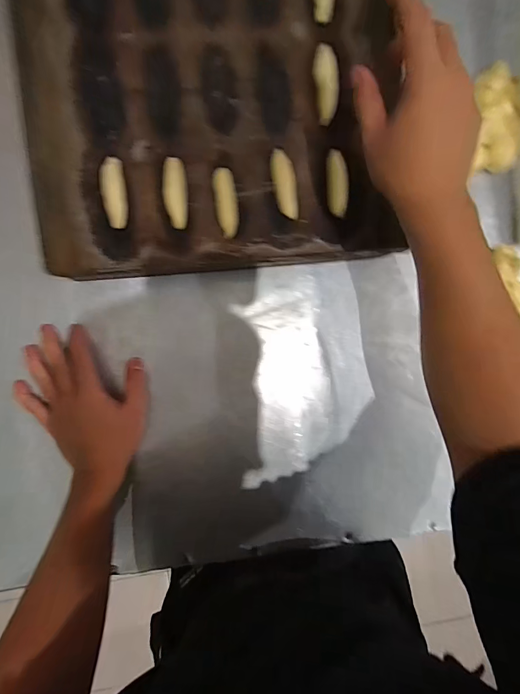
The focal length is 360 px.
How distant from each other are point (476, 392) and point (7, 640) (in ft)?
1.381

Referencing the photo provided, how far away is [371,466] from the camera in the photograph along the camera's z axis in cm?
44.3

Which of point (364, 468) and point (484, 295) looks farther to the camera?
point (364, 468)

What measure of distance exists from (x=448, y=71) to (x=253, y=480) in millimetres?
409

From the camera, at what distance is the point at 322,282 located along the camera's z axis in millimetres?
420

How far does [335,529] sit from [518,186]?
0.463 m

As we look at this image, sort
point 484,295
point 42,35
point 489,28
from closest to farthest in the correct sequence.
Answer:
point 484,295, point 42,35, point 489,28

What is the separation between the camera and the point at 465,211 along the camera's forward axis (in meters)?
0.266

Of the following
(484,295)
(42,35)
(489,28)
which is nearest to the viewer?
(484,295)

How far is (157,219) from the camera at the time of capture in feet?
1.290

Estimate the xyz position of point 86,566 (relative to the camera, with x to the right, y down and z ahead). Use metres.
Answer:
(-0.160, 0.203, 0.323)

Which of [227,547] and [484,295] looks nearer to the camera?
[484,295]

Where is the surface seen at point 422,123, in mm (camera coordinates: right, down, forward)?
(111, -153, 251)

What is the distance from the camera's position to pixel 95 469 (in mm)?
350

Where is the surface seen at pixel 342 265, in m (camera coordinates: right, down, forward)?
(0.096, -0.095, 0.423)

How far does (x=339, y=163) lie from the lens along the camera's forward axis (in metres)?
0.401

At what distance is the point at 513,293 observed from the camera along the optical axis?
407 millimetres

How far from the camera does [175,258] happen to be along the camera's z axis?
1.309 feet

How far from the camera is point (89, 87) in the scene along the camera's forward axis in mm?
379

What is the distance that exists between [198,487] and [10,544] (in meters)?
0.259

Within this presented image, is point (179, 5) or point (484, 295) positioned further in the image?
point (179, 5)

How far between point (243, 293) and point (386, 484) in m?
0.294
